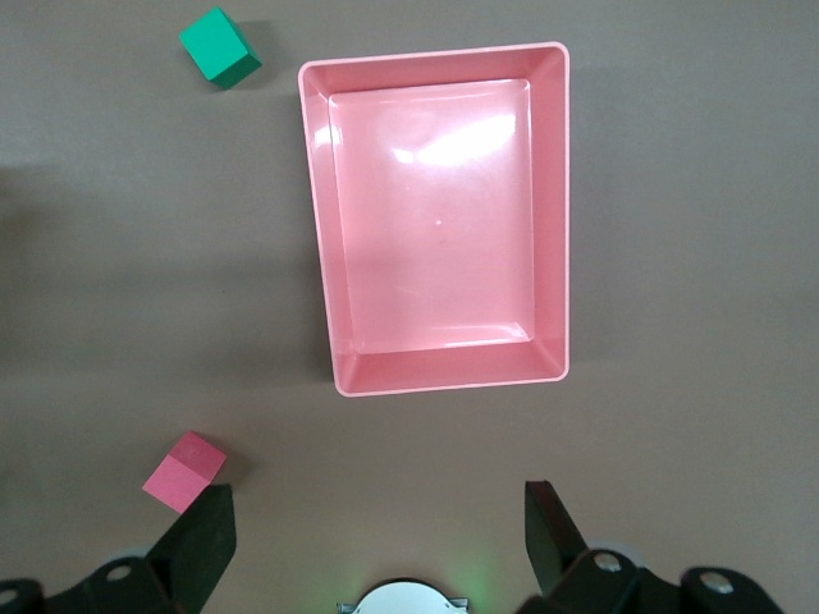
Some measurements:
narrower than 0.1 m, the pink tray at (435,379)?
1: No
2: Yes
1
